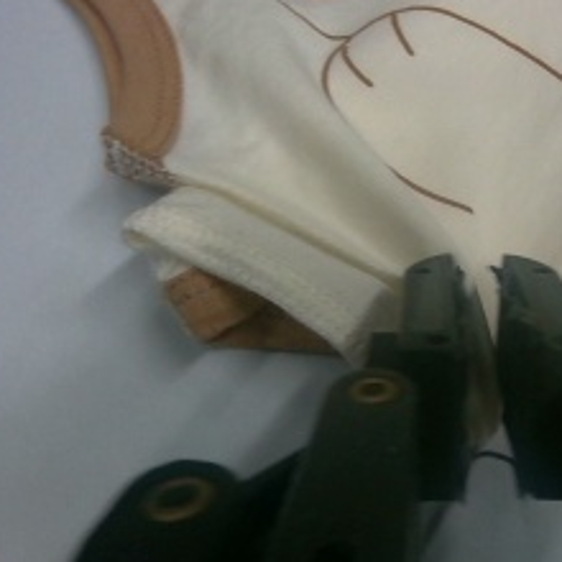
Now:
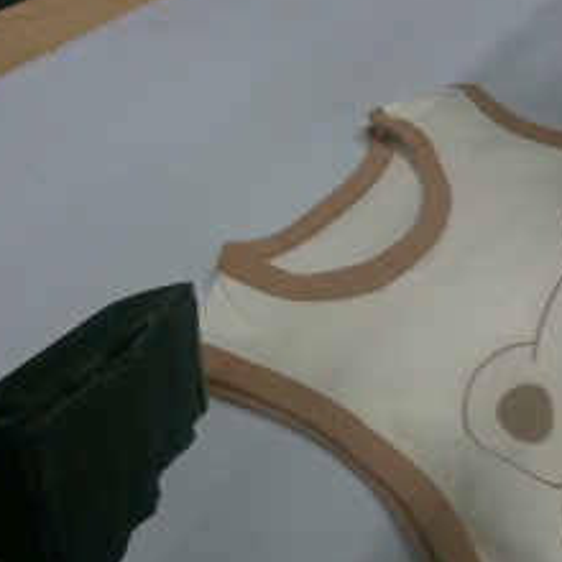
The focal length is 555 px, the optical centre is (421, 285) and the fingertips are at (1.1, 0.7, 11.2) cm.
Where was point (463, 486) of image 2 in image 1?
[190, 2]
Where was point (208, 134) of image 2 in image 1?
out of view
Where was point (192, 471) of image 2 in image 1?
out of view
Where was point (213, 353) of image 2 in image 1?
out of view
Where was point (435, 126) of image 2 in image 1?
out of view
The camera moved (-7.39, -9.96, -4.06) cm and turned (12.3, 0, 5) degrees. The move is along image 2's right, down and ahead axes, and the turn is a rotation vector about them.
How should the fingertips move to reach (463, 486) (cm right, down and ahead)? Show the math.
In image 1: (190, 2)
Lens distortion: small
Without the rotation = (190, 2) rotated by (-12.3, 0, -5) degrees = (190, 158)
Parallax in y = 158 - 486 = -328 px
Pixels from centre = 158 - 285 = -127 px
Depth = (focal length × move down - pixels from centre × move ahead) / parallax = (555 × (-9.96) - (-127) × (-4.06)) / (-328) = (-5527.8 - 515.62) / (-328) = -6043.42 / (-328) = 18.4 cm
Right of the camera = (x - centre x) × depth / focal length = (463 - 421) × 18.4 / 555 = 1.4 cm
Down from the camera = (y - centre y) × depth / focal length = (486 - 285) × 18.4 / 555 = 6.7 cm
From the fingertips = (right, down, depth) - fingertips = (1.4, 6.7, 18.4) - (1.1, 0.7, 11.2) = (0.3, 6.0, 7.2) cm
Between the fingers? no
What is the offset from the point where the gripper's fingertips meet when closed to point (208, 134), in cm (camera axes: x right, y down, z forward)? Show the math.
In image 1: out of view, so can't triangulate
Depth by eye ≈ 28.0 cm
Right of the camera = (x - centre x) × depth / focal length = (208 - 421) × 28.0 / 555 = -10.7 cm
Down from the camera = (y - centre y) × depth / focal length = (134 - 285) × 28.0 / 555 = -7.6 cm
From the fingertips = (right, down, depth) - fingertips = (-10.7, -7.6, 28.0) - (1.1, 0.7, 11.2) = (-11.8, -8.3, 16.8) cm
Between the fingers? no
